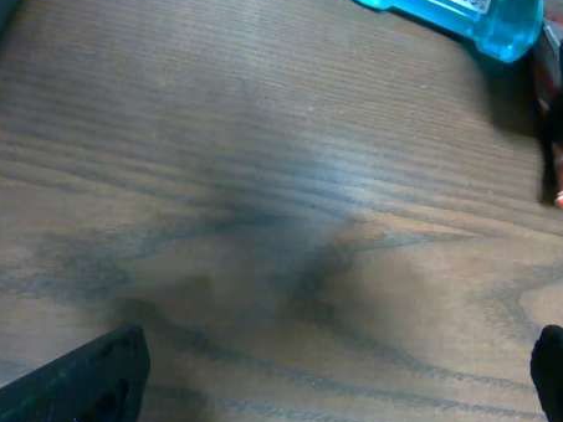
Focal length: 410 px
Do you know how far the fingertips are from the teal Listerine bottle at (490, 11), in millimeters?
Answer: Close to 240 millimeters.
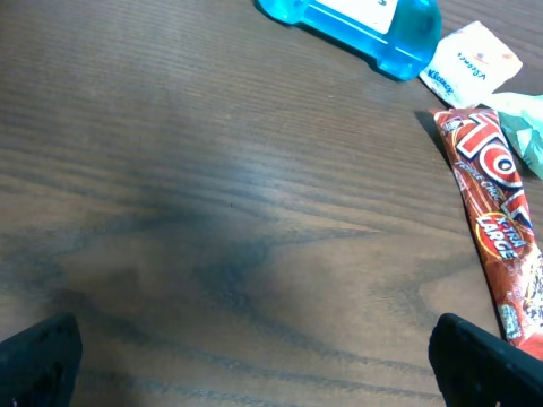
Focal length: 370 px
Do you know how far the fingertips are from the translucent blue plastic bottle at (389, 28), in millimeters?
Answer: Close to 244 millimeters.
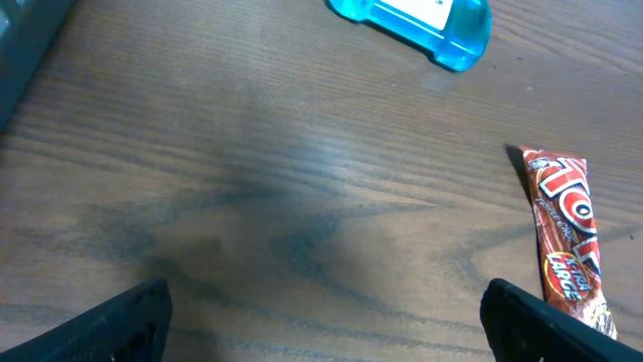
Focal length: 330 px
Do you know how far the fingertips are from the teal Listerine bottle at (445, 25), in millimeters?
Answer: Close to 238 millimeters.
